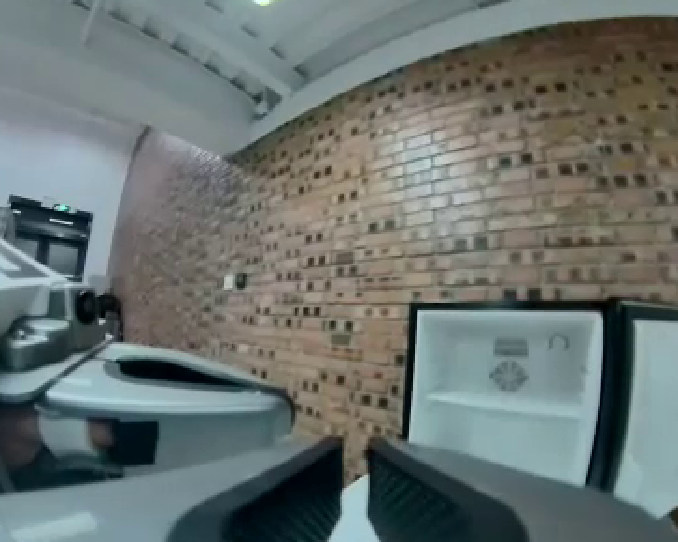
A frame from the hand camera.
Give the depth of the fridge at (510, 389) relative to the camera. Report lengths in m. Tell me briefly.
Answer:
The distance from the camera to the fridge at (510, 389) is 0.62 m.
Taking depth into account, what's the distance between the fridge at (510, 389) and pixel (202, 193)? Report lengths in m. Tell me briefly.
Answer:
From the fridge at (510, 389) to pixel (202, 193) it is 2.75 m.
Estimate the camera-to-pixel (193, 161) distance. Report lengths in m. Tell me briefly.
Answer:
The distance between the lens and pixel (193, 161) is 2.85 m.
